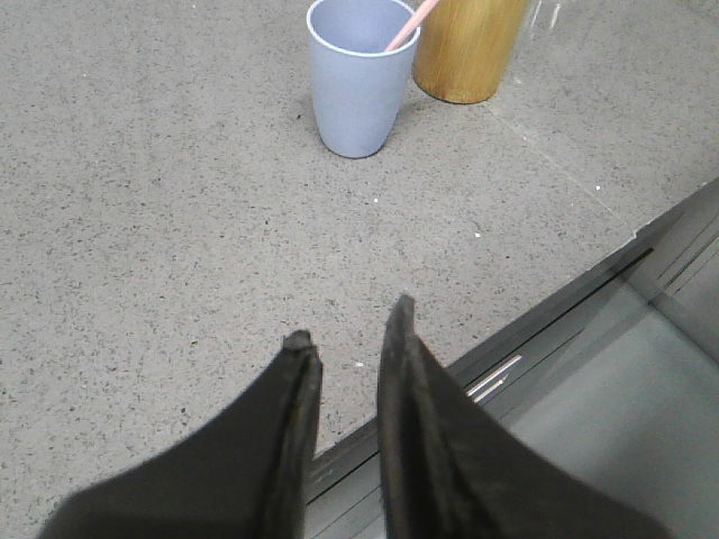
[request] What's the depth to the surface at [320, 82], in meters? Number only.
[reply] 0.389
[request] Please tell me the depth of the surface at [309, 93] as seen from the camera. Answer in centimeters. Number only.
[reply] 49.2
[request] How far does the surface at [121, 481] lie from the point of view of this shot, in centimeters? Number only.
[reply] 6.4
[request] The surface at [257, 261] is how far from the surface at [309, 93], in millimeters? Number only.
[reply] 185
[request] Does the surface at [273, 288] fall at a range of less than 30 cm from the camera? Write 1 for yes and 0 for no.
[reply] 0
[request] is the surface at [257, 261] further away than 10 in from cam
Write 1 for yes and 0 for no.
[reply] 1
